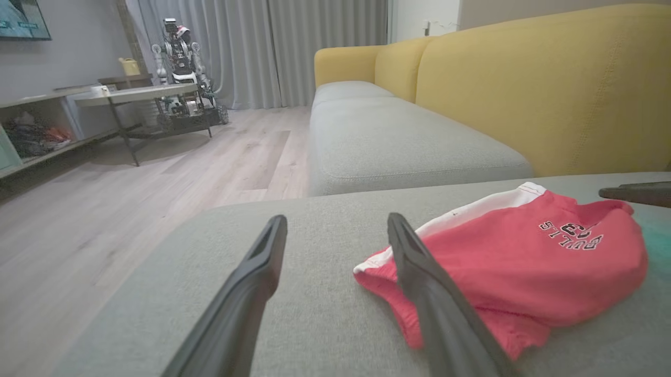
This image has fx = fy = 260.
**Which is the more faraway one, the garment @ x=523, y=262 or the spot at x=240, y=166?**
the spot at x=240, y=166

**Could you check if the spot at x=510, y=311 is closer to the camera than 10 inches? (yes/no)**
yes

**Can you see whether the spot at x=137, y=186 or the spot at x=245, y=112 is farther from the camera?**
the spot at x=245, y=112

